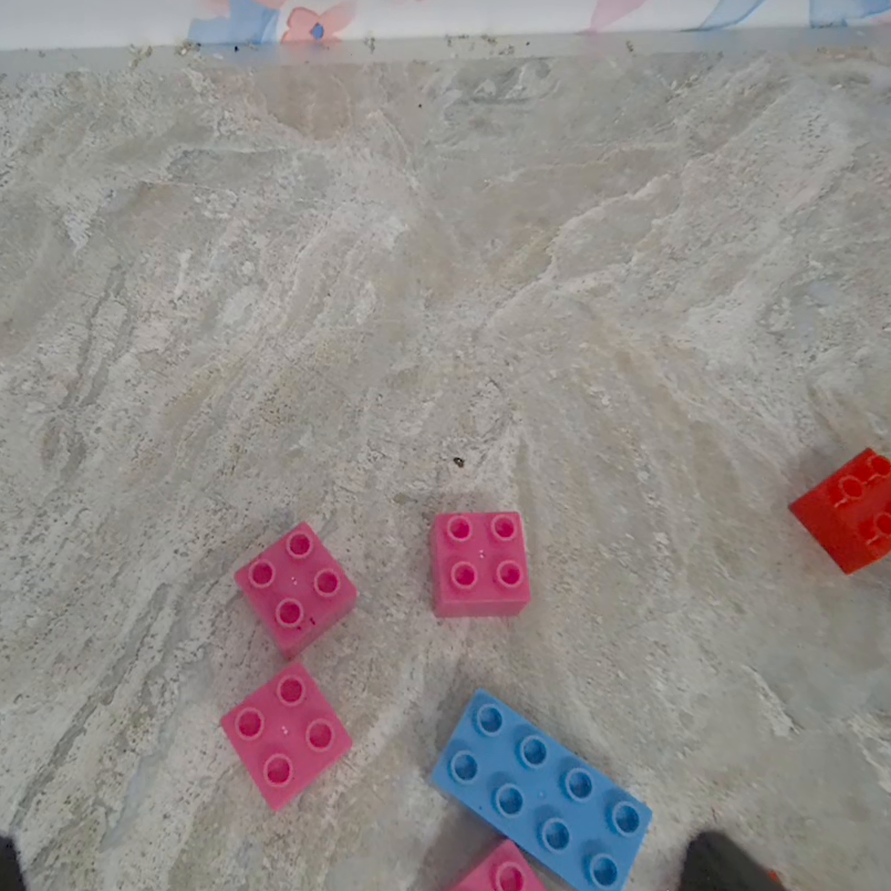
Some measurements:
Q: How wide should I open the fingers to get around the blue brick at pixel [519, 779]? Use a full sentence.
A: The blue brick at pixel [519, 779] is approximately 0.032 meters in width.
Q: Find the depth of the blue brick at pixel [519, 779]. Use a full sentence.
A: Relative to the camera, the blue brick at pixel [519, 779] sits at a depth of 0.237 meters.
